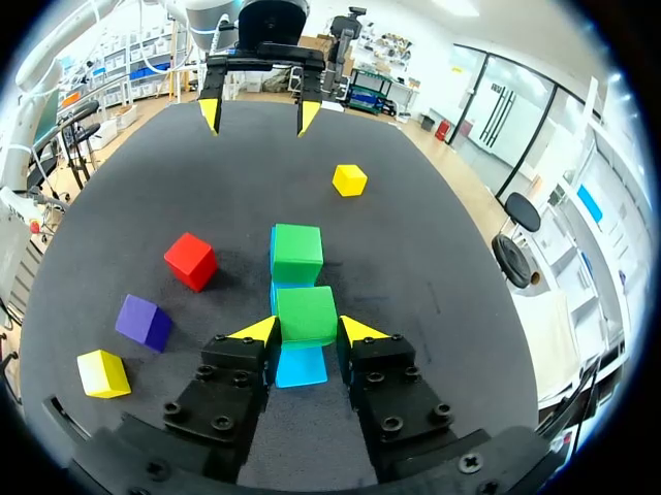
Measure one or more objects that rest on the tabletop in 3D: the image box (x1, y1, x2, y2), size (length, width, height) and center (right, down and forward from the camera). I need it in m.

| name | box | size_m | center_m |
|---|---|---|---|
| red cube | [164, 233, 218, 292] | [0.032, 0.031, 0.030] | [-0.110, 0.015, 0.149] |

